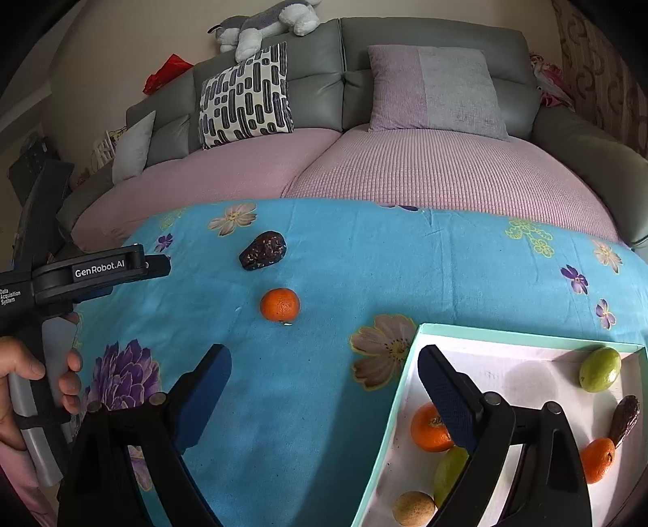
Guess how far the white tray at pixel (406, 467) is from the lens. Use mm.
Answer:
Roughly 124 millimetres.
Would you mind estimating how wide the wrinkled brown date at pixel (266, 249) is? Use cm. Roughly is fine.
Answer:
Roughly 4 centimetres.
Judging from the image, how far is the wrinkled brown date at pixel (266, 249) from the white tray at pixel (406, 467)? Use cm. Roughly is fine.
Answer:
Roughly 24 centimetres.
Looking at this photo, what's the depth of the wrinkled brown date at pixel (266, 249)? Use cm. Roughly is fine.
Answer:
Roughly 26 centimetres.
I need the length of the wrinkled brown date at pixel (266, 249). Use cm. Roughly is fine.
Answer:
Roughly 6 centimetres.
